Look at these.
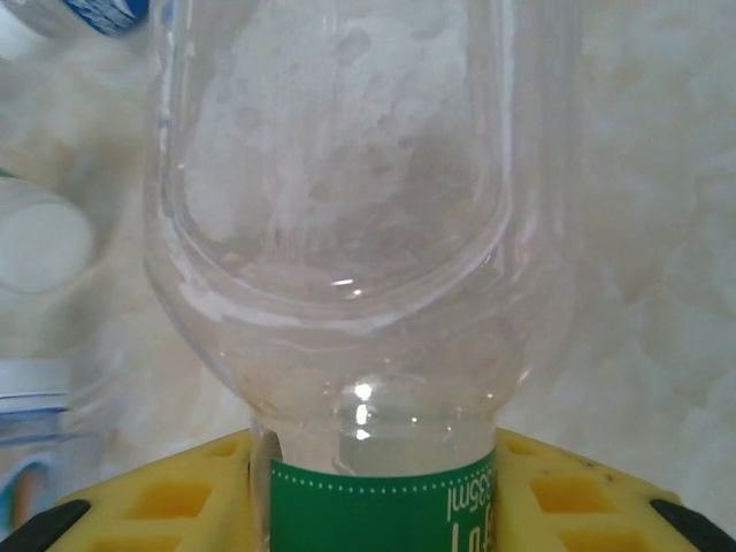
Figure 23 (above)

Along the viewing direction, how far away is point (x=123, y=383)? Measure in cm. Roughly 18.3 centimetres from the viewpoint.
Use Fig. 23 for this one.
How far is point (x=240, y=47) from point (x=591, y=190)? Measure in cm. 15.4 centimetres or so.
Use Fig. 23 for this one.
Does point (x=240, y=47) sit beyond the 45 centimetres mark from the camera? No
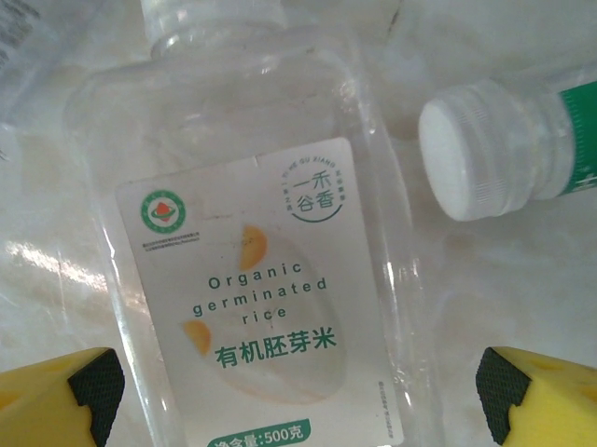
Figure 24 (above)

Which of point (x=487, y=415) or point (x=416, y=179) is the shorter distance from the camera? Point (x=487, y=415), I think.
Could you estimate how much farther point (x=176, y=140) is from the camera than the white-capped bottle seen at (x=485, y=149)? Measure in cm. My estimate is 3.6 centimetres.
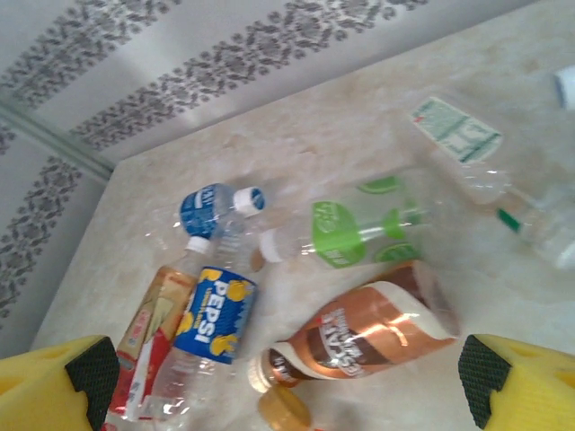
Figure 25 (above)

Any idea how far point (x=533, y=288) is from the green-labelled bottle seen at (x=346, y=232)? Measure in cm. ~12.8 centimetres
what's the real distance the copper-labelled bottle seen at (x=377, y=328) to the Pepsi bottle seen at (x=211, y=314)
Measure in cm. That's roughly 15.5 centimetres.
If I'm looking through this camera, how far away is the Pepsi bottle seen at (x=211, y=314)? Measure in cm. Estimated at 31.0 centimetres.
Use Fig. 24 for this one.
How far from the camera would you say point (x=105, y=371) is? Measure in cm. Estimated at 8.7 centimetres.
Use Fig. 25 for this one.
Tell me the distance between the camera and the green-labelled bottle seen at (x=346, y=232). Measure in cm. 26.7 centimetres, roughly.
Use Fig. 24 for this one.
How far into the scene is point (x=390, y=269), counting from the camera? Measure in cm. Approximately 14.6 centimetres.
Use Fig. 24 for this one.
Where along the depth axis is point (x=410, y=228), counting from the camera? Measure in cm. That's 14.4 centimetres.
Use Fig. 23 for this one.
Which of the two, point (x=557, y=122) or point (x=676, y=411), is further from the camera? Point (x=557, y=122) is deeper.
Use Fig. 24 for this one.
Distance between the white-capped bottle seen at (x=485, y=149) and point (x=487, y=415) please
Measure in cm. They're about 7.1 centimetres apart.
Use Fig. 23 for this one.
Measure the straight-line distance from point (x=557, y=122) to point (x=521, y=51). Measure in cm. approx 3.1 centimetres
